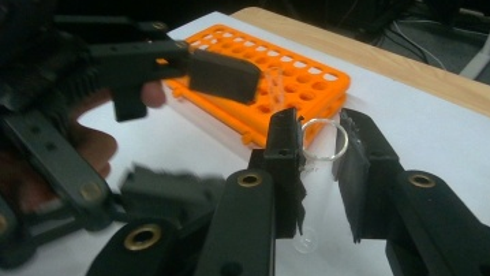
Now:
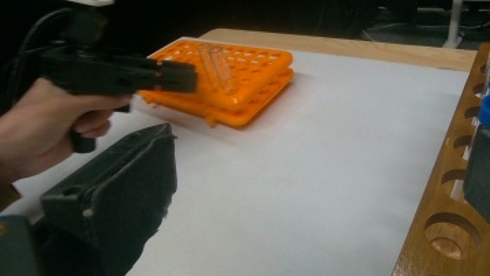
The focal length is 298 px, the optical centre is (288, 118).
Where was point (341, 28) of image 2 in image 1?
[374, 15]
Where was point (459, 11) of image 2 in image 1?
out of view
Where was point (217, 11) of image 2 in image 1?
out of view
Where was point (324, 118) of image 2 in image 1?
hidden
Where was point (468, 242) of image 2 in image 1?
out of view
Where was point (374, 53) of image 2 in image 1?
[432, 82]
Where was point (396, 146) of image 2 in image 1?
hidden
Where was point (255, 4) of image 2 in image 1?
out of view
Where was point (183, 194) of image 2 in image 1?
hidden
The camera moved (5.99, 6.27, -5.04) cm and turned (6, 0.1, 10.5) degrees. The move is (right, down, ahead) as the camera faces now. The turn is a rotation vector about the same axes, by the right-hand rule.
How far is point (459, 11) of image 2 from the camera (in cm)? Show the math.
In image 1: out of view, so can't triangulate
Depth by eye ≈ 148.6 cm
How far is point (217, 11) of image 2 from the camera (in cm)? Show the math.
In image 1: out of view, so can't triangulate
Depth by eye ≈ 159.1 cm
